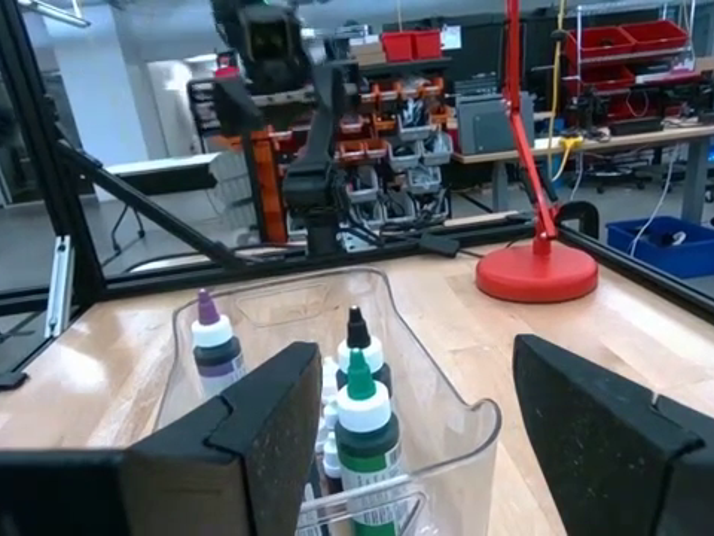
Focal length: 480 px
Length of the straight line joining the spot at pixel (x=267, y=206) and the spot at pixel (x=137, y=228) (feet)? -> 5.5
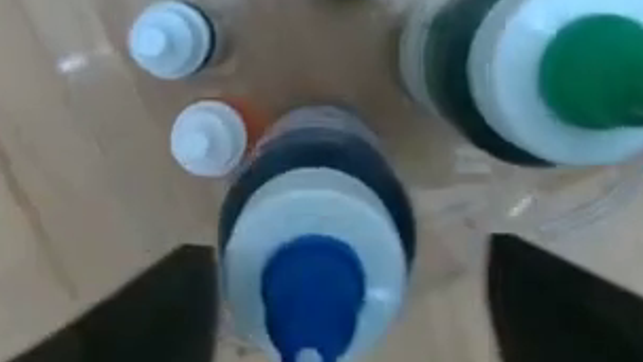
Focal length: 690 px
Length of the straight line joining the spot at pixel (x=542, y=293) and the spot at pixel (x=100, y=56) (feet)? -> 0.5
